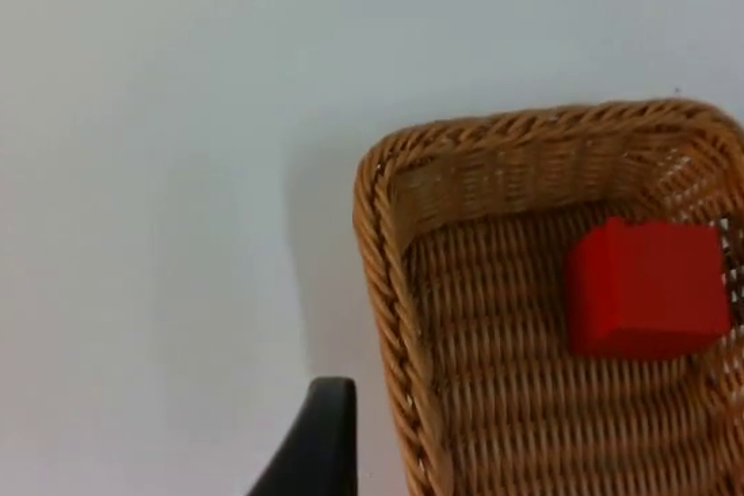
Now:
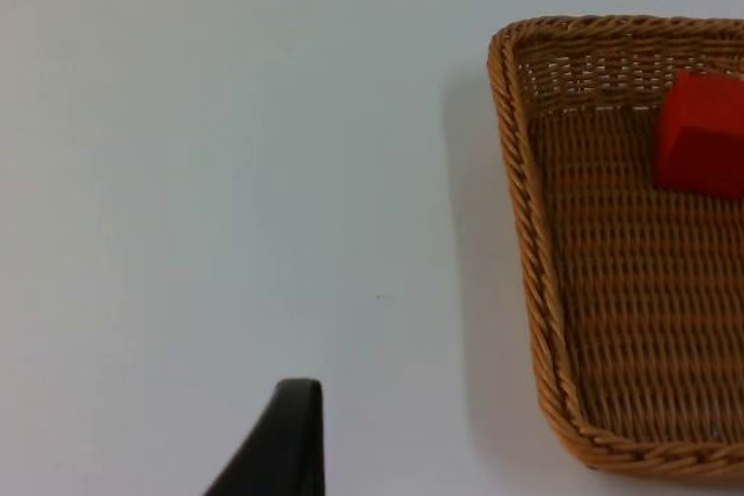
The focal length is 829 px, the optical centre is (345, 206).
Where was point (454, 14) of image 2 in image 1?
[289, 37]
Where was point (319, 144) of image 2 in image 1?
[117, 312]
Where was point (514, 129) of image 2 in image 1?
[401, 358]
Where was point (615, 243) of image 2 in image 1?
[529, 454]
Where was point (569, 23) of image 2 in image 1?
[462, 133]
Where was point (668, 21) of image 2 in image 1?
[592, 112]
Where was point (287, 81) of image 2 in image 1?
[56, 194]
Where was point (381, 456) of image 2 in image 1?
out of view
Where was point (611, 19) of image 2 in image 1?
[517, 120]
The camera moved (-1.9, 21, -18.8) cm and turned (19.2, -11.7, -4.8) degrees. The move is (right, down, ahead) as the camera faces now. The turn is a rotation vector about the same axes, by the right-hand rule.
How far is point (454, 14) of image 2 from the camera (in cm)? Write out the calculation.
Same point in image 1: (289, 37)
Lens distortion: small
With the camera's turn undone = (289, 37) rotated by (-19.2, 11.7, 4.8) degrees = (463, 321)
Shift in y = 321 − 14 = 307 px
Pixels from centre = 321 − 206 = 115 px
Depth = (focal length × move down − pixels from centre × move ahead) / shift = (829 × 21 − 115 × (-18.8)) / 307 = (17409 − (-2162)) / 307 = 19571 / 307 = 63.7 cm
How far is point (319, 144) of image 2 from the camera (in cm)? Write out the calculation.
Same point in image 1: (117, 312)
Lens distortion: small
With the camera's turn undone = (117, 312) rotated by (-19.2, 11.7, 4.8) degrees = (259, 595)
Shift in y = 595 − 144 = 451 px
Pixels from centre = 595 − 206 = 389 px
Depth = (focal length × move down − pixels from centre × move ahead) / shift = (829 × 21 − 389 × (-18.8)) / 451 = (17409 − (-7313.2)) / 451 = 24722.2 / 451 = 54.8 cm
